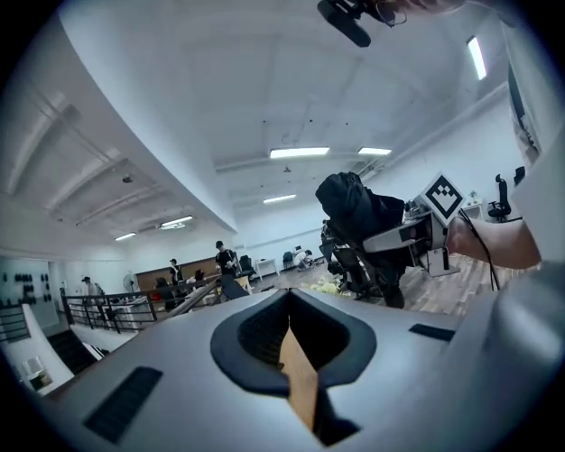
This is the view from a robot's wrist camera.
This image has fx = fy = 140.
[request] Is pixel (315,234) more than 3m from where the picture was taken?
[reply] yes
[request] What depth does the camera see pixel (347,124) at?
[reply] about 280.4cm
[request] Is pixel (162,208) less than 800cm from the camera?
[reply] yes
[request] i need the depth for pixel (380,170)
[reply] about 453.9cm
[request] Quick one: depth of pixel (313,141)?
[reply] about 329.5cm
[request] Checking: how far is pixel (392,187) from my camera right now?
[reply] about 426.6cm
